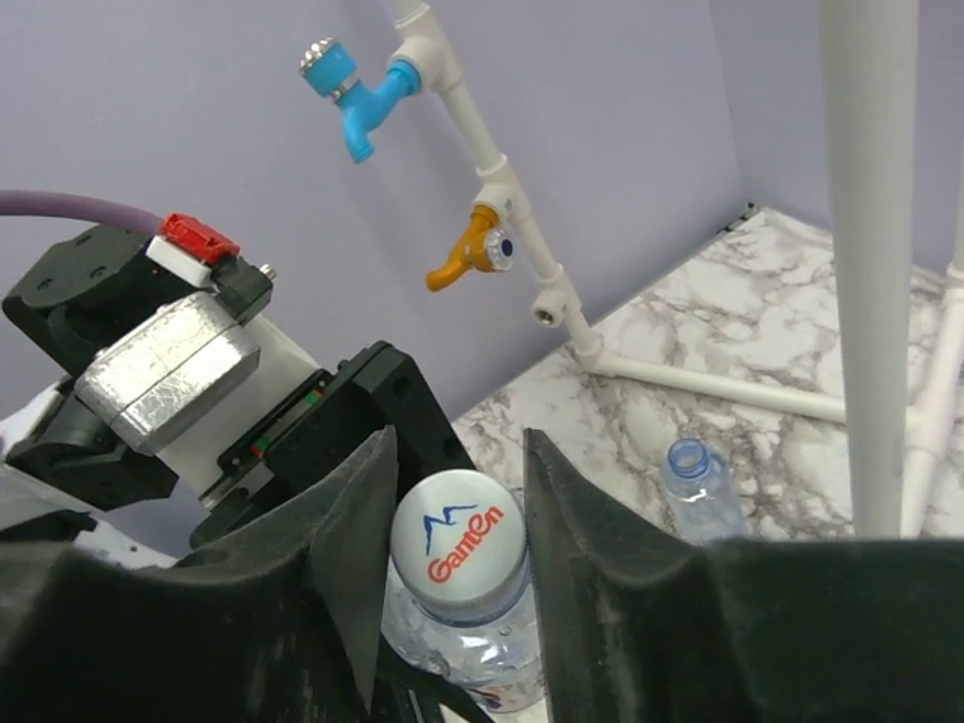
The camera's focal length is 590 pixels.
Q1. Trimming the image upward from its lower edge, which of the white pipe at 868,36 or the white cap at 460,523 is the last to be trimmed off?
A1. The white pipe

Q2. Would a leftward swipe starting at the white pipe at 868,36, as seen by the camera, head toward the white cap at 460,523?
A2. Yes

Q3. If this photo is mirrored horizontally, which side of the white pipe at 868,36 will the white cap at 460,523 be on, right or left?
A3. Right

